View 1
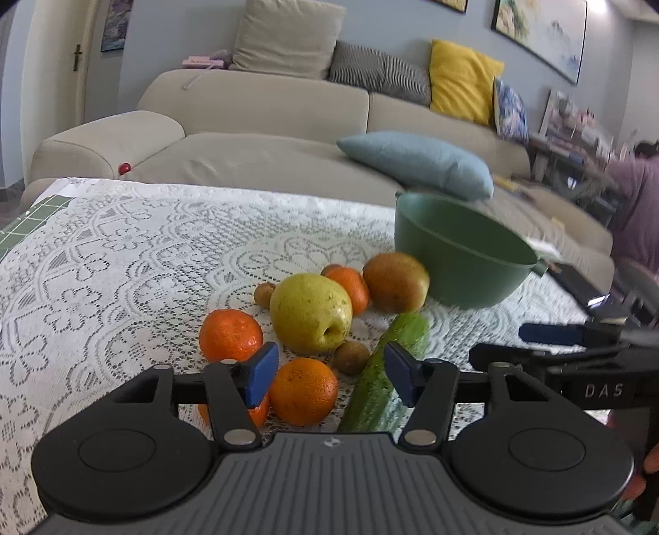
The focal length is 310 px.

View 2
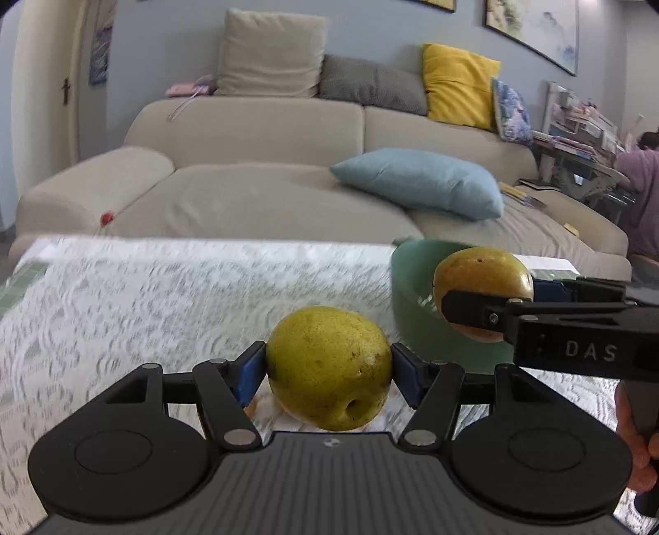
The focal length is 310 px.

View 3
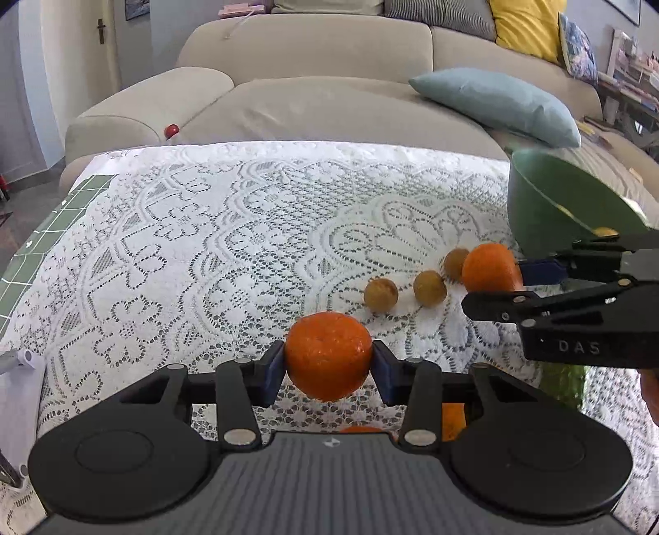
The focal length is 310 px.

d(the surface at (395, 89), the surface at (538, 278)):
73.4 centimetres.
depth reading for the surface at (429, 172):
39.4 centimetres.
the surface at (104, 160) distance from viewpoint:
42.8 centimetres.
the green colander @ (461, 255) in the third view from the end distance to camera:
28.3 centimetres.
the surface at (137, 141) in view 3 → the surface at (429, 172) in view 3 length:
59.1 centimetres.
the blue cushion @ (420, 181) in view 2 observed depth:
71.1 centimetres.
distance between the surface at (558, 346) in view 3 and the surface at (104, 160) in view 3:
66.1 centimetres.
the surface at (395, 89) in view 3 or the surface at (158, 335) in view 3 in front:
The surface at (158, 335) in view 3.
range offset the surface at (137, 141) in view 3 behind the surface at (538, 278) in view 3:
34.3 centimetres.
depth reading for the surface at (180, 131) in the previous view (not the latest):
101.5 centimetres.
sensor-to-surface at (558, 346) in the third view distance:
10.6 centimetres.
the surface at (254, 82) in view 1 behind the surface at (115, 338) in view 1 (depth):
85.8 centimetres.
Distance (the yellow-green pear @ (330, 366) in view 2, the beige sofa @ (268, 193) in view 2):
64.3 centimetres.
